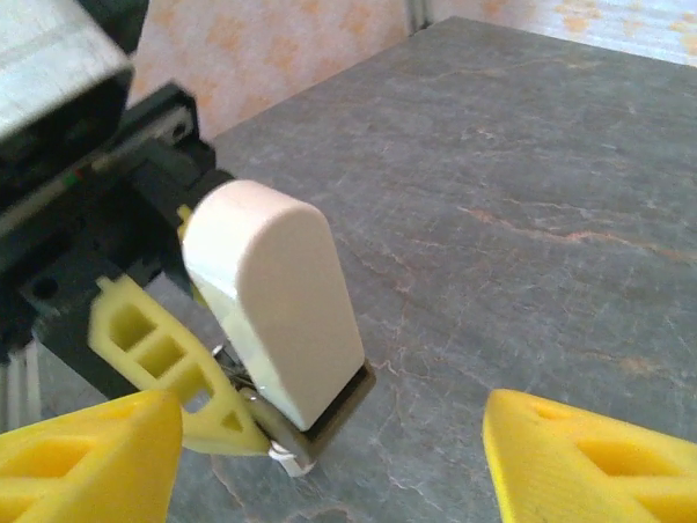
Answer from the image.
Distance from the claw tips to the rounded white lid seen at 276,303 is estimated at 0.031m.
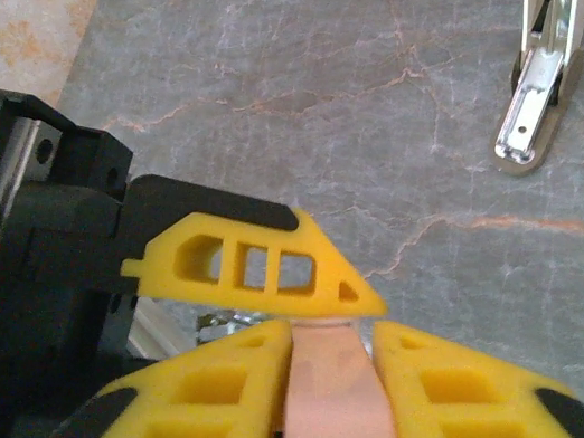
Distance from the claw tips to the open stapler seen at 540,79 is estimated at 0.174m.
